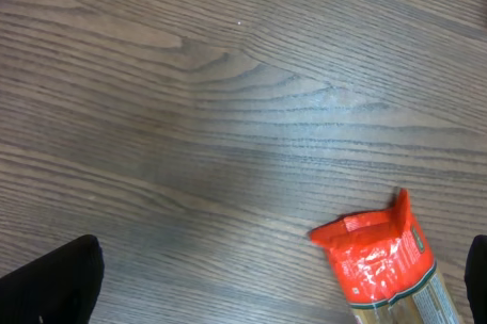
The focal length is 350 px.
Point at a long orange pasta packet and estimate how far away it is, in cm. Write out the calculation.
Pixel: (374, 242)
Edges: (344, 293), (433, 255)
Apparent size = sqrt((433 - 344)^2 + (293 - 255)^2) = 97 px
Physical size ≈ 8.8 cm
Distance from the camera = focal length * physical size / apparent size = 350 * 8.8 / 97 = 31.8 cm
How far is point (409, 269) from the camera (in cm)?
30.2
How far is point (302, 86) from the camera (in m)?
0.303
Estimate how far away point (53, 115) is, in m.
0.276
